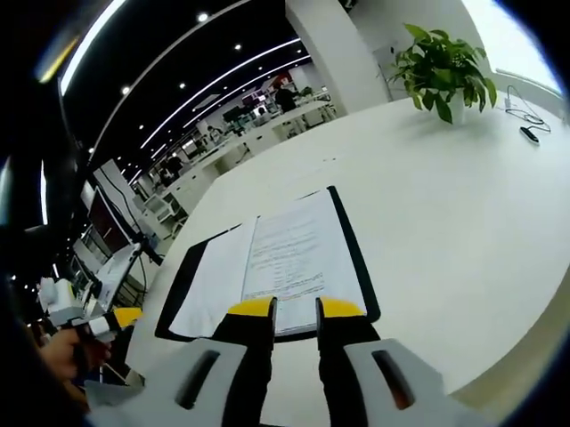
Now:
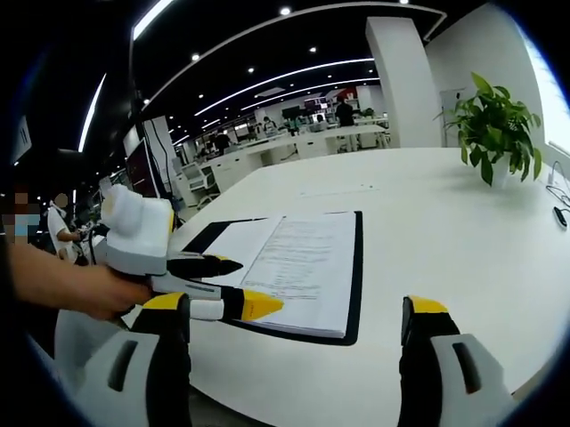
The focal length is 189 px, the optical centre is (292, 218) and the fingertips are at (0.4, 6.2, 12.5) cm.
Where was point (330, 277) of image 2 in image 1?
[328, 260]
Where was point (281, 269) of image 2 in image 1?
[276, 270]
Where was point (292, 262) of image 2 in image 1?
[284, 260]
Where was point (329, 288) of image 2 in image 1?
[332, 273]
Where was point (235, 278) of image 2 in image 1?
[234, 296]
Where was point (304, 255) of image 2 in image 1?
[293, 248]
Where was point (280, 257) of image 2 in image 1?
[269, 259]
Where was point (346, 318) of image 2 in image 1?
[360, 295]
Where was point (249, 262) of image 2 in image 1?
[242, 275]
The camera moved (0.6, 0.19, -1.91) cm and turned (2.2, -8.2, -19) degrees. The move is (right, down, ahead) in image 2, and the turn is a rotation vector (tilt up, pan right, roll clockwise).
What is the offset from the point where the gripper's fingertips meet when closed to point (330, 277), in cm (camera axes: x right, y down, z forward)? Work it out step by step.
Same point in image 1: (328, 260)
Lens distortion: small
With the camera's turn undone = (328, 260) rotated by (-2.2, 8.2, 19) degrees = (339, 284)
Parallax in x = 339 - 330 = 9 px, too small to triangulate
Estimated depth ≈ 27.3 cm
Right of the camera ≈ 5.9 cm
Down from the camera ≈ 8.9 cm
From the fingertips = (right, down, depth) - fingertips = (5.9, 8.9, 27.3) - (0.4, 6.2, 12.5) = (5.5, 2.7, 14.8) cm
Is that point where the fingertips would close? no
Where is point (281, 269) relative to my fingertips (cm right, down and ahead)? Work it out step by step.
Same point in image 1: (276, 270)
Lens distortion: small
With the camera's turn undone = (276, 270) rotated by (-2.2, 8.2, 19) degrees = (285, 274)
Parallax in y = 274 - 269 = 5 px, too small to triangulate
Estimated depth ≈ 31.7 cm
Right of the camera ≈ -1.8 cm
Down from the camera ≈ 8.9 cm
From the fingertips = (right, down, depth) - fingertips = (-1.8, 8.9, 31.7) - (0.4, 6.2, 12.5) = (-2.2, 2.7, 19.2) cm
Is that point where the fingertips would close? no
